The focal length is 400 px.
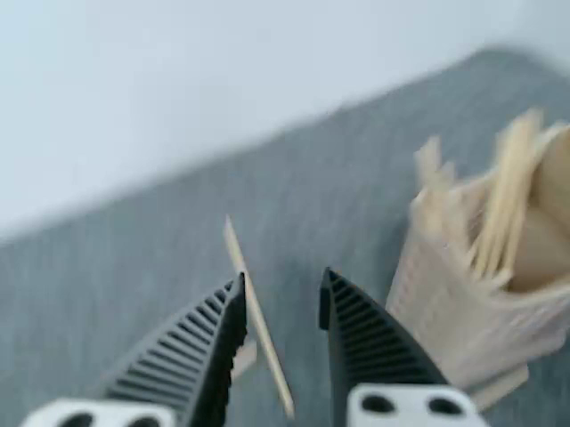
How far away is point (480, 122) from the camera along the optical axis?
49.6 cm

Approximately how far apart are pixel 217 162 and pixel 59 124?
0.164 meters

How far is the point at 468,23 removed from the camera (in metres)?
0.521

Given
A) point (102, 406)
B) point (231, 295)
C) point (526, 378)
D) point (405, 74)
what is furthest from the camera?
point (405, 74)

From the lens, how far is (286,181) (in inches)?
17.36

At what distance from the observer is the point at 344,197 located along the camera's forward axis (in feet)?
1.377

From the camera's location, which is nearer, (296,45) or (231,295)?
(231,295)

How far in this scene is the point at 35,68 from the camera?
330 millimetres

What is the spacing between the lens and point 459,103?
0.524 metres

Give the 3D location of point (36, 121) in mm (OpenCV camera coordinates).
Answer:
(-219, -84, 357)

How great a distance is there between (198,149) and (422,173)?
24.8cm

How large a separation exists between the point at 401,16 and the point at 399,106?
10.6cm

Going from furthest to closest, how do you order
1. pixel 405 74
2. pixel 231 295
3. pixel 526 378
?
1. pixel 405 74
2. pixel 526 378
3. pixel 231 295

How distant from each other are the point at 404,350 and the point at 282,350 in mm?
239

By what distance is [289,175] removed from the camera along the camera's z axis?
1.464 feet

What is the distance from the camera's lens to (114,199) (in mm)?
434

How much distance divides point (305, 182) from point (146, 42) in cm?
20.4

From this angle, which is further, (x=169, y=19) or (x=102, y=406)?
(x=169, y=19)

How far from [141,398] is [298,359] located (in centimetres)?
24.7

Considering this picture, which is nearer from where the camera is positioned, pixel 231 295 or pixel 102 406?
pixel 102 406

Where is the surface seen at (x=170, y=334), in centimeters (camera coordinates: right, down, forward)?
(-2.7, 2.8, 9.5)

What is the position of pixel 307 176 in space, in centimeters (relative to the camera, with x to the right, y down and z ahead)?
(2.7, -4.3, 44.3)

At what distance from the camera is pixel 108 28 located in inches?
13.26
